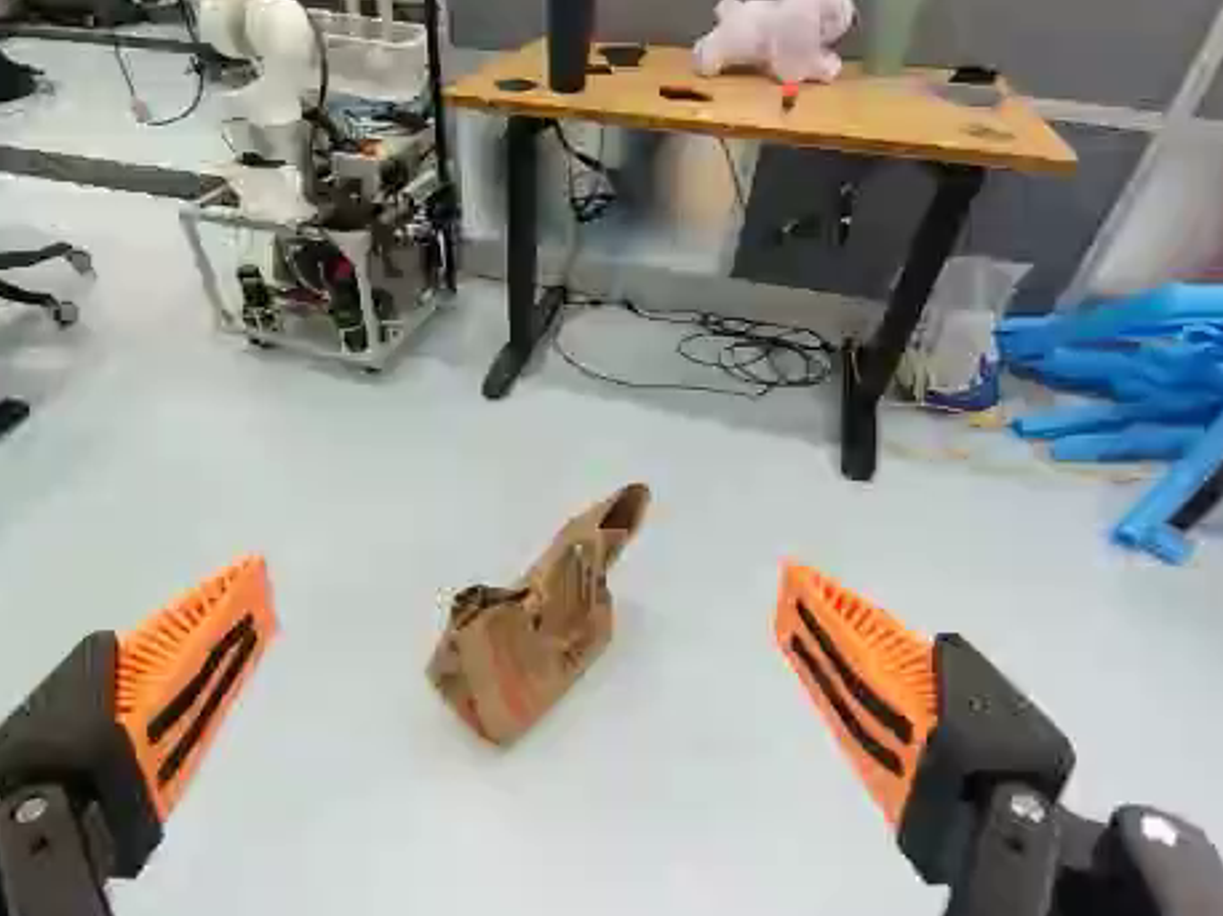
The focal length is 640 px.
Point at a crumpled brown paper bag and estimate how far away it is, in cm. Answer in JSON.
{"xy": [538, 636], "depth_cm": 89.3}
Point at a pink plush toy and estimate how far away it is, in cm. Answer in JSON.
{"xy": [778, 30], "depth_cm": 120.0}
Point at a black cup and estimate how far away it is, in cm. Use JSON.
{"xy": [570, 36], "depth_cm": 106.6}
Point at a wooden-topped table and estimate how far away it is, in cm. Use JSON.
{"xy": [714, 100], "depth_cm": 114.6}
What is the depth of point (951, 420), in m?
1.51
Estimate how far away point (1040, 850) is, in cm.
9.8
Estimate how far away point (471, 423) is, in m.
1.54
